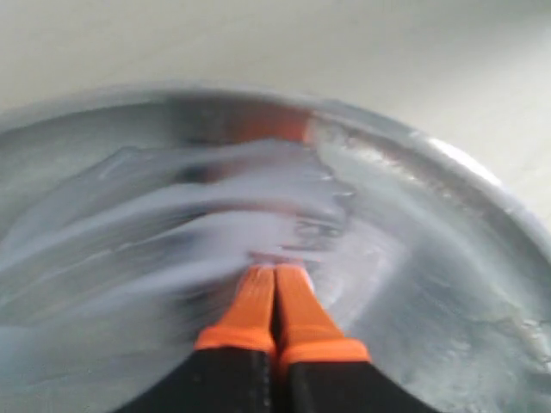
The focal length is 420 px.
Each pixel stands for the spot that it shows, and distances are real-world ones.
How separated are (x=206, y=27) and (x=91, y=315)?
0.266 feet

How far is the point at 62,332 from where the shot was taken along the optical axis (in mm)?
115

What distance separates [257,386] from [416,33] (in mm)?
94

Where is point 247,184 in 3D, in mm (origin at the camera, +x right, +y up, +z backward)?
(-7, 1, -113)

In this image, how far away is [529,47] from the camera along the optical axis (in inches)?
4.59

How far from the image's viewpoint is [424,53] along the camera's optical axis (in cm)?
11.3

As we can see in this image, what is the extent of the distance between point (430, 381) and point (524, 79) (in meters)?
0.092

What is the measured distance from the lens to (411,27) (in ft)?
0.365

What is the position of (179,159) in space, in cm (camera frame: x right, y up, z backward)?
(-2.4, 0.7, -10.9)

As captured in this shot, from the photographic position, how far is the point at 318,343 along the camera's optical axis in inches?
3.11

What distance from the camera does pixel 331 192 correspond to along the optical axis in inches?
4.54

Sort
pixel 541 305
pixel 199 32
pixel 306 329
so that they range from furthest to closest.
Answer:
pixel 541 305 → pixel 199 32 → pixel 306 329

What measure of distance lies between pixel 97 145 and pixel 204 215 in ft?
0.104

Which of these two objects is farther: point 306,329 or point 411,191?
point 411,191

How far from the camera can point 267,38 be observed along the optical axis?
4.23 inches

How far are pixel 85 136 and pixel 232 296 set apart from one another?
0.057 metres

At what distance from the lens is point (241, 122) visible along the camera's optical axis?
10.8cm

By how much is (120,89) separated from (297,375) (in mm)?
76

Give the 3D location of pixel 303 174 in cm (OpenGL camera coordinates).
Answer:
(0.8, 0.4, -11.4)

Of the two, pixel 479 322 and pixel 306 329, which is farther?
pixel 479 322

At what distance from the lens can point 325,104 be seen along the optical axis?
109mm

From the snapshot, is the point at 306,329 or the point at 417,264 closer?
the point at 306,329

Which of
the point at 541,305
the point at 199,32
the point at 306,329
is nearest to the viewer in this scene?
the point at 306,329
